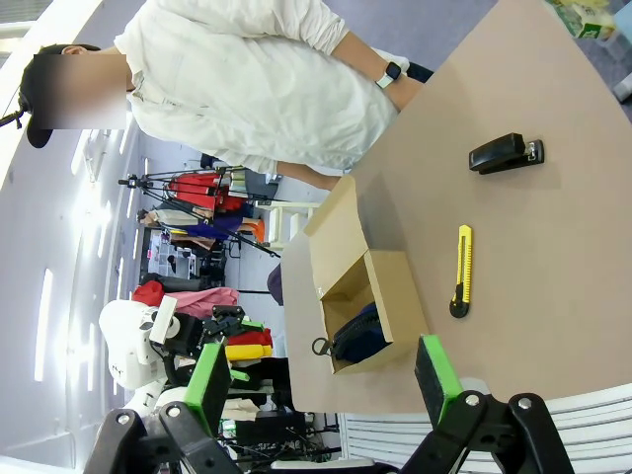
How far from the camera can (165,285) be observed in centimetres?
219.7

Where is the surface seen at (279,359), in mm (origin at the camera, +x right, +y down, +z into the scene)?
(-238, 764, 2277)

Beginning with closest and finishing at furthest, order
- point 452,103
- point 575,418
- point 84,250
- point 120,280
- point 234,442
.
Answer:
point 575,418, point 452,103, point 234,442, point 84,250, point 120,280

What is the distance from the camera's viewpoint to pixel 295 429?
2.901 m

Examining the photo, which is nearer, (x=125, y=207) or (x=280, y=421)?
(x=280, y=421)

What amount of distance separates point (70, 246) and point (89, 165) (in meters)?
1.248

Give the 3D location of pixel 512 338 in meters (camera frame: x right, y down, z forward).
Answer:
(0.277, 0.133, 0.442)

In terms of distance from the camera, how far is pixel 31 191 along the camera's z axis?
251.1 cm

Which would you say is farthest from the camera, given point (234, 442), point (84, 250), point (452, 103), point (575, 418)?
point (84, 250)

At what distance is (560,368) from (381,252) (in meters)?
0.382

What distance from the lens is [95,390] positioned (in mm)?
4550

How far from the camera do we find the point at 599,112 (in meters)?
0.320

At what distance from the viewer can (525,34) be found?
0.413 m

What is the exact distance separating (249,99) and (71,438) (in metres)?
4.471

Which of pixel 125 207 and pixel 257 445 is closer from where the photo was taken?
pixel 257 445

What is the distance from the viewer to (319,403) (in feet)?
3.225

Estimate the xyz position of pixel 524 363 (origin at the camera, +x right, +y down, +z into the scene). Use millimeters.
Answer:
(286, 164, 414)

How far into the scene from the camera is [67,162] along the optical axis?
336.5cm

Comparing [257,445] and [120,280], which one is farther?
[120,280]

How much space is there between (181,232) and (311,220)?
3.903 m

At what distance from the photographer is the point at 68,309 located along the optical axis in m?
3.604

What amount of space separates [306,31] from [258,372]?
1.985m

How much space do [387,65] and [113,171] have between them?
5787 mm
